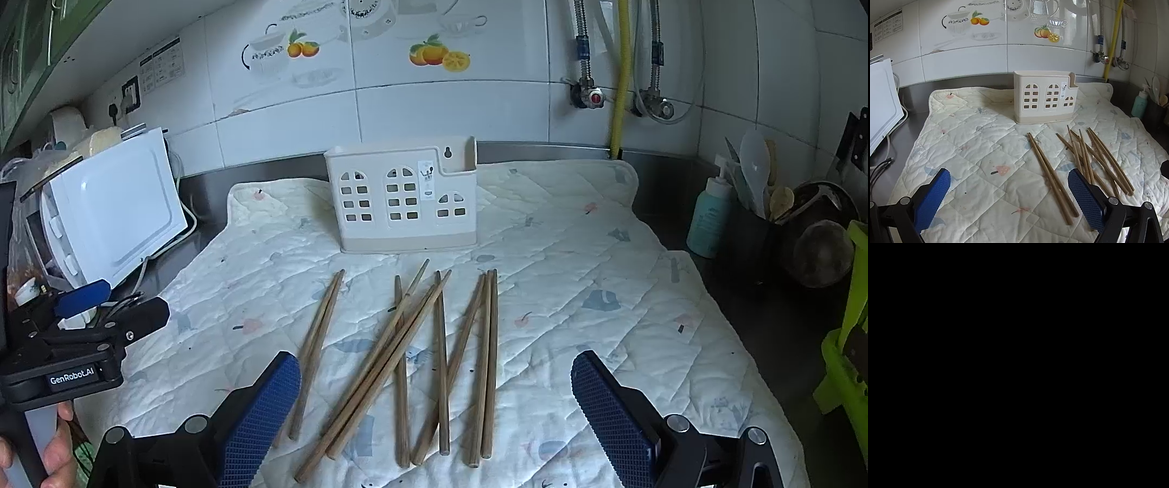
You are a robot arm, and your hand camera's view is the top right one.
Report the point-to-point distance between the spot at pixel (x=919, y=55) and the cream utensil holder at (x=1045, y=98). 0.491 m
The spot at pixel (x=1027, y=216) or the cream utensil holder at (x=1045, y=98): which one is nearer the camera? The spot at pixel (x=1027, y=216)
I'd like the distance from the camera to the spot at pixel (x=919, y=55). 0.417 m
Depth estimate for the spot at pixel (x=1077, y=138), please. 0.366 m
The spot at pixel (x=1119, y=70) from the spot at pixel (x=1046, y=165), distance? 0.650 m
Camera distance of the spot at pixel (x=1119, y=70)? 0.578 m
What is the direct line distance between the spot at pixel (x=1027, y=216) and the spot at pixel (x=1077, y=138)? 0.249 m
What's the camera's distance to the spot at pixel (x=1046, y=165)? 0.284 m
